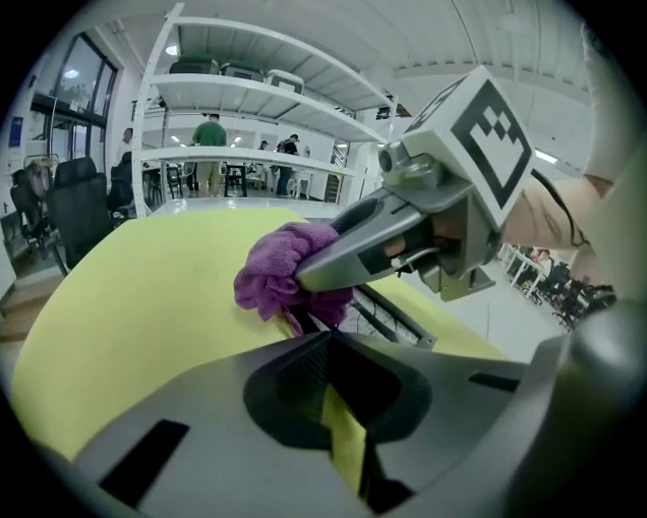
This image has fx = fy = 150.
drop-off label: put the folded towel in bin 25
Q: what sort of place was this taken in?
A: it's a bright indoor workspace with white shelving, chairs and people in the background.
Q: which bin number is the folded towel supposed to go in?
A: bin 25
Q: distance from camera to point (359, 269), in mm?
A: Approx. 113 mm
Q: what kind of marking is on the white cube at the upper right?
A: it has a black and white square marker pattern with a blocky, pixel-like design.
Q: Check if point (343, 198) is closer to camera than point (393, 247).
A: No
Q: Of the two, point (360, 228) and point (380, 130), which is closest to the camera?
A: Point (360, 228)
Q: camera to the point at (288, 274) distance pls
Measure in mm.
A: Approx. 126 mm
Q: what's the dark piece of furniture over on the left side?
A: it's a black office chair.
